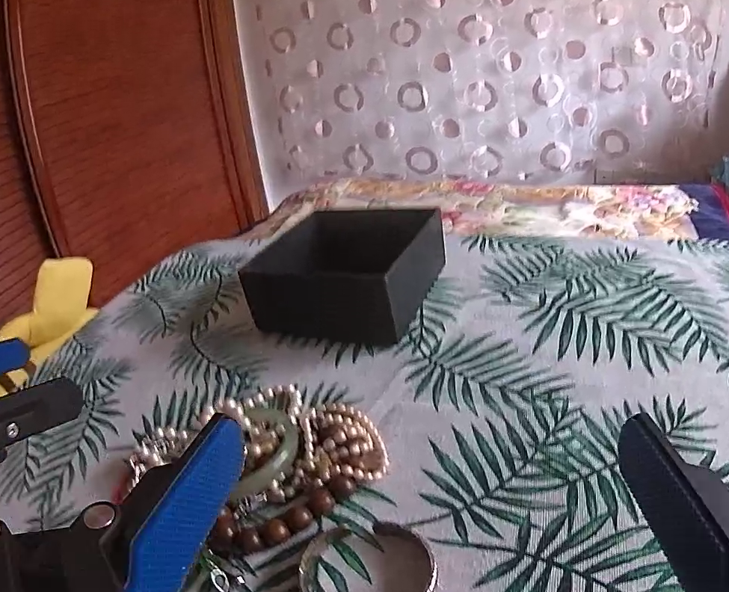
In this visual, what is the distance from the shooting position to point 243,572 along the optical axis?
18.9 cm

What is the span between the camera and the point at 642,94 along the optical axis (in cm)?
165.3

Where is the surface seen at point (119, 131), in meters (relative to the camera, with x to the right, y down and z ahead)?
(-0.641, -0.408, 1.005)

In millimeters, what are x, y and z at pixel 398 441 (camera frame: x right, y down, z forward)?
(17, 81, 248)

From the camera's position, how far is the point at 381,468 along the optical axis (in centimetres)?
23.0

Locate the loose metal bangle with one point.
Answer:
(368, 580)

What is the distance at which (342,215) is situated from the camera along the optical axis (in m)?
0.433

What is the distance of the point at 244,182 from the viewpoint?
152.2cm

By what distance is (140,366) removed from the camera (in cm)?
36.5

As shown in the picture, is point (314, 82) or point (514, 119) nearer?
point (514, 119)

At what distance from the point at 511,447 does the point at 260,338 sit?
221 millimetres

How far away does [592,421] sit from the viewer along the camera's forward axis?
0.740ft

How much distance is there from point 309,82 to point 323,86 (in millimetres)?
77

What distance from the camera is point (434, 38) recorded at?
1.881 meters

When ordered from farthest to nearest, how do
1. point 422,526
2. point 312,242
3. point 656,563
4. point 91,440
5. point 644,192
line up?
1. point 644,192
2. point 312,242
3. point 91,440
4. point 422,526
5. point 656,563

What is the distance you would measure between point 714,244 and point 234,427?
45.6 centimetres

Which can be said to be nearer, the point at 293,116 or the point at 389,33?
the point at 389,33

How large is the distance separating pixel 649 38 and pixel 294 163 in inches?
74.92
